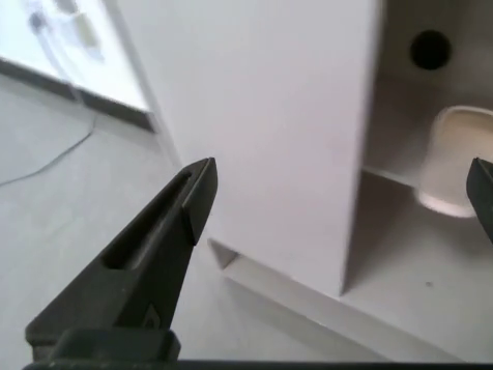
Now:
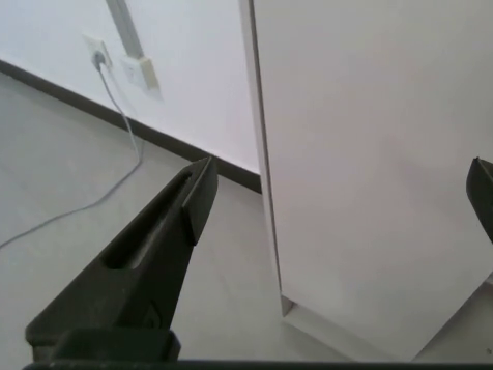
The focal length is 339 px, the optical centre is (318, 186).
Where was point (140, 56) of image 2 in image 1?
[73, 11]
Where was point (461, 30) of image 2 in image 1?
out of view
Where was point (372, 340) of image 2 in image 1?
[301, 277]
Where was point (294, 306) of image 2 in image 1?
[237, 257]
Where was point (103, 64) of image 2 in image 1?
[45, 29]
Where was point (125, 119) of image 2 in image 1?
[76, 91]
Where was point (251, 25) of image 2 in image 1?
out of view
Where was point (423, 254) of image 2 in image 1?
[294, 121]
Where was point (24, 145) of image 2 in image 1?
out of view
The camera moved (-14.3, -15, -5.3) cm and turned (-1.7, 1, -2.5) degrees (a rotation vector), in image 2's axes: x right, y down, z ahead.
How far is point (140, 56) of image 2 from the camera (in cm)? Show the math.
In image 1: (73, 11)
Lens distortion: small
Corrected for the turn = (73, 11) rotated by (1.7, -1, 2.5) degrees = (68, -15)
Disparity in x = 68 - 140 = -72 px
Pixels from centre = 68 - 318 = -250 px
Depth = (focal length * move right - pixels from centre * move ahead) / disparity = (339 * (-14.3) - (-250) * (-5.3)) / (-72) = (-4847.7 - 1325) / (-72) = -6172.7 / (-72) = 85.7 cm
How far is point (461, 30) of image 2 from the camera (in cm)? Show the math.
In image 1: out of view, so can't triangulate
Depth: about 21.2 cm
